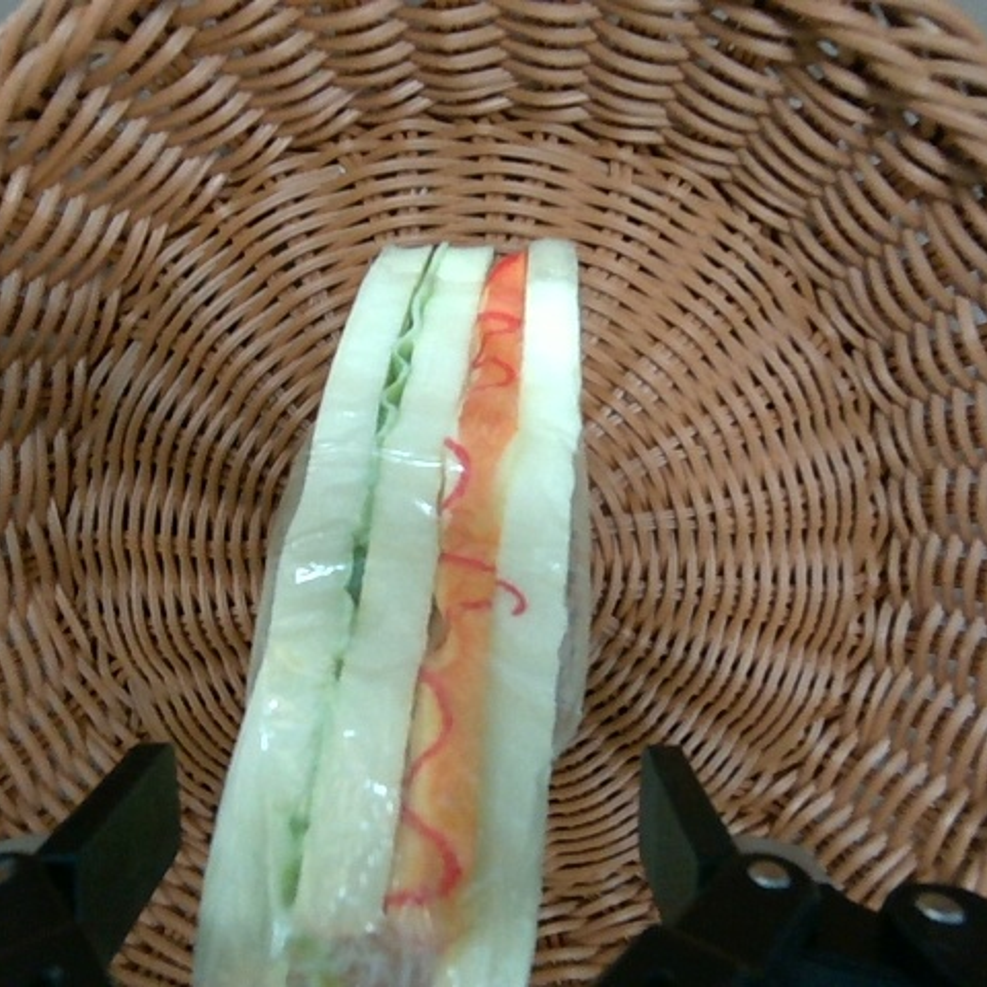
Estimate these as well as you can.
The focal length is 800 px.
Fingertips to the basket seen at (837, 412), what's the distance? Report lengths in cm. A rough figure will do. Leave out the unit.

14

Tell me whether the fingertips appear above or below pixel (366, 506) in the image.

below

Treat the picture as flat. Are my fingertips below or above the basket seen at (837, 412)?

below

